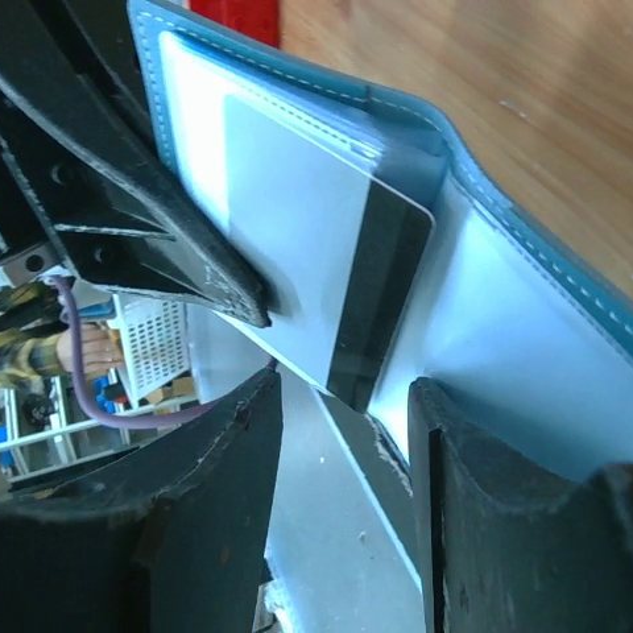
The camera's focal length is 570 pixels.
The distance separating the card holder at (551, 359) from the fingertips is 5.9 cm.
